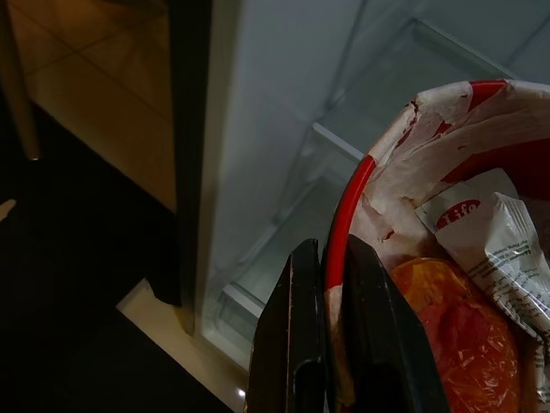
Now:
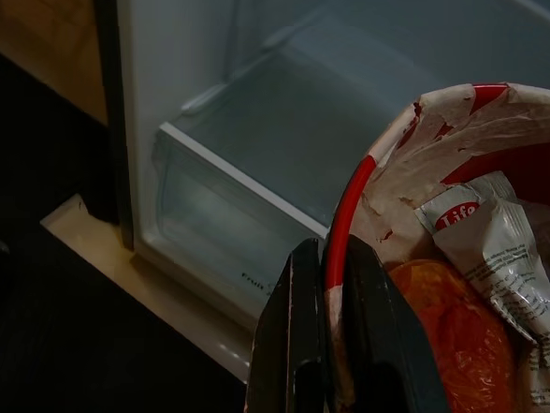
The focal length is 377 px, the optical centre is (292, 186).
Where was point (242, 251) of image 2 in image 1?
hidden
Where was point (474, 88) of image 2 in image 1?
on the gripper
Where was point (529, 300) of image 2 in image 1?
moved
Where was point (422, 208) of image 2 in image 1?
moved
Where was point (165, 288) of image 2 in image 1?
[220, 367]
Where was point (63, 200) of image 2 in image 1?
[133, 284]
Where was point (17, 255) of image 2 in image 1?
[100, 339]
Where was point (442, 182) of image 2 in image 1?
moved
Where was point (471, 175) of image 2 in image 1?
moved
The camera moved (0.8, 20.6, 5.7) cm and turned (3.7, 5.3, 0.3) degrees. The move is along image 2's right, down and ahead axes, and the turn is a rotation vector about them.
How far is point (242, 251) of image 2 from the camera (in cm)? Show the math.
Same point in image 1: hidden, so can't triangulate
Depth by eye: about 44.9 cm
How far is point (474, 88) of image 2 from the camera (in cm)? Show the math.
Same point in image 1: it moves with the camera, so can't triangulate
Depth by eye: about 9.2 cm
